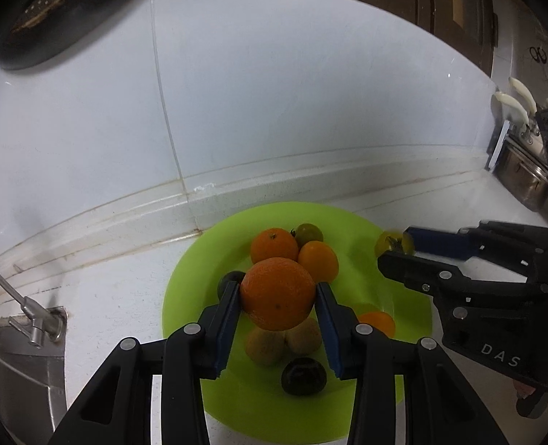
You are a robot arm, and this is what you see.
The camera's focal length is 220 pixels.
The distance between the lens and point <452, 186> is 31.7cm.
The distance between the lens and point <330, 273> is 16.9cm.
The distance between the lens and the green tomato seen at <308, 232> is 19.7cm.
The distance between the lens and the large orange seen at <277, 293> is 10.0cm.
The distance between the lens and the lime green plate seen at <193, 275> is 17.7cm.
